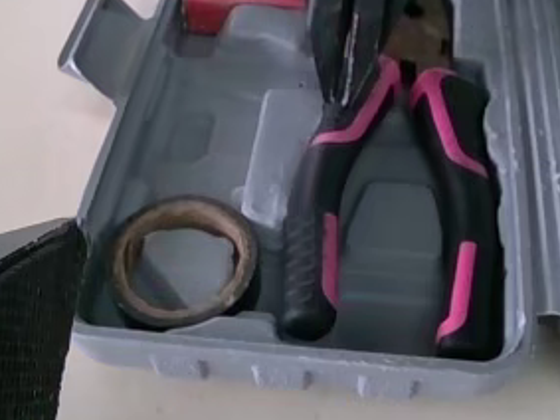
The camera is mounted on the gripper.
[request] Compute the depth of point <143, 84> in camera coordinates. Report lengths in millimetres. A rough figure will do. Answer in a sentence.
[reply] I'd say 245 mm.
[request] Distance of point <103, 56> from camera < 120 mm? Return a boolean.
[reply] False
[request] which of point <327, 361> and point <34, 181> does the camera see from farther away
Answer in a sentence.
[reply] I think point <34, 181>.
